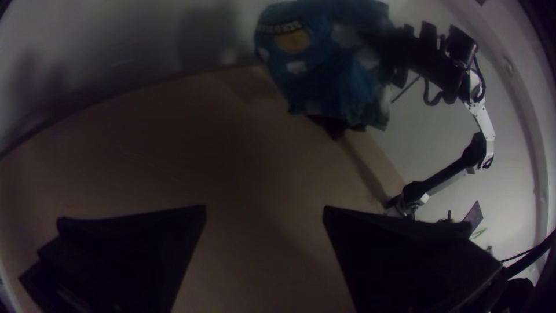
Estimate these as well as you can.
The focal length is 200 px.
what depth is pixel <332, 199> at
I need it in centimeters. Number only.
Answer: 47.2
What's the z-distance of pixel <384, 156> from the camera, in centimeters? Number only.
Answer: 75.0
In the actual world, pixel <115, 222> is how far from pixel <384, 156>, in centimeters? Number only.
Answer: 90.4
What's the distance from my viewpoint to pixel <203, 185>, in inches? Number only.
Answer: 13.6
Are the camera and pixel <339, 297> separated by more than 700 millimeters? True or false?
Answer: False.
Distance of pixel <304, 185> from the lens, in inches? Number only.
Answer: 17.9
